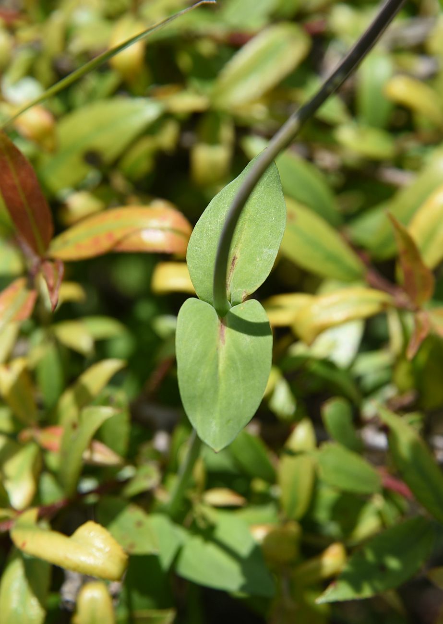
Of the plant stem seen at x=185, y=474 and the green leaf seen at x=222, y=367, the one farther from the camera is the plant stem.
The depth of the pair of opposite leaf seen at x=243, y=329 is 145mm.
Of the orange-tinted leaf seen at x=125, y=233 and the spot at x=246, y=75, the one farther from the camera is the spot at x=246, y=75.
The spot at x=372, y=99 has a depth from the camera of 246mm.
